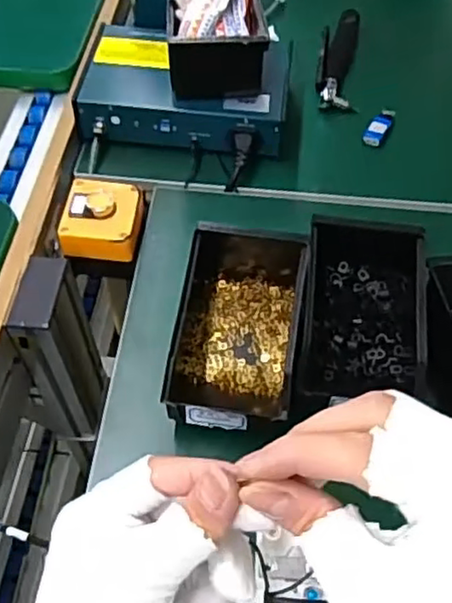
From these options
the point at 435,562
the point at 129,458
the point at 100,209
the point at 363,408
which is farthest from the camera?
the point at 100,209

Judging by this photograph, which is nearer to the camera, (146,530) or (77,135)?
(146,530)

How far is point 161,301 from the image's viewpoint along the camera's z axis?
627mm

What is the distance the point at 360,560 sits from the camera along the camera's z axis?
0.723 feet

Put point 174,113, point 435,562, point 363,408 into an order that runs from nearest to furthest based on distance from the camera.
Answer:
point 435,562 < point 363,408 < point 174,113

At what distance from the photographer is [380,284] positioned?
611mm

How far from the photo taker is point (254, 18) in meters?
0.742

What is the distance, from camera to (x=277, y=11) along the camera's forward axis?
3.061 feet

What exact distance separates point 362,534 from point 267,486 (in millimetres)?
38

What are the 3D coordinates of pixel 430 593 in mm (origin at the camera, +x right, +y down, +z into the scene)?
(68, 97, 209)

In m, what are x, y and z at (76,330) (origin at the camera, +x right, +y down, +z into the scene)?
(-0.152, 0.030, 0.659)

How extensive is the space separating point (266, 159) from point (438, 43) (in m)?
0.598

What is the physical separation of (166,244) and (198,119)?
0.521 ft

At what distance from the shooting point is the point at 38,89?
80.5 cm

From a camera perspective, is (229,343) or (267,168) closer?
(229,343)

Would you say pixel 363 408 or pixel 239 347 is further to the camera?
pixel 239 347

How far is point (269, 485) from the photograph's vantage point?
23.5 cm

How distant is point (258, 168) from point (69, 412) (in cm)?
35.0

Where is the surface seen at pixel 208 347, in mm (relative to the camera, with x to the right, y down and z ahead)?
(-16, 42, 597)

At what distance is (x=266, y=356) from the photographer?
1.941ft

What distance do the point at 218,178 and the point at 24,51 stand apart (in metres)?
1.744

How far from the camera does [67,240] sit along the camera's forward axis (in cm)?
63.7

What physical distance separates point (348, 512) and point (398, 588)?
0.101 feet
